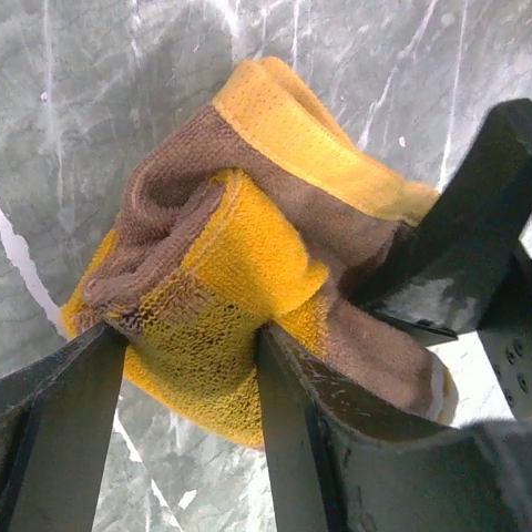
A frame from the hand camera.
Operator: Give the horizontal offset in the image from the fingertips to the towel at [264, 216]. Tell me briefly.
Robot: Roughly 2.2 centimeters right.
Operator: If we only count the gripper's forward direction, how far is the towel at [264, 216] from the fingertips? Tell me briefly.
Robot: Around 1.3 centimeters to go.
